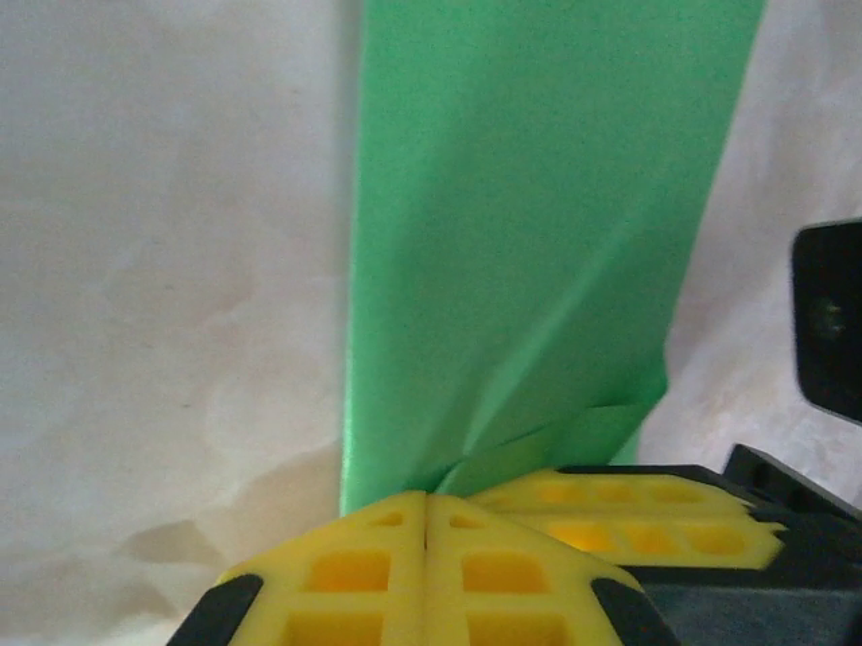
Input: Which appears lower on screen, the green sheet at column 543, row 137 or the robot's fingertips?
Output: the robot's fingertips
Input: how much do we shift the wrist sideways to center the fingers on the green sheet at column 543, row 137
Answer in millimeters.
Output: 19 mm right
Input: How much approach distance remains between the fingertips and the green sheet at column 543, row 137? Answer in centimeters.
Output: 2.5 cm
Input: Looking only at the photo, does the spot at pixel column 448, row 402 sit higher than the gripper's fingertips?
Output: yes
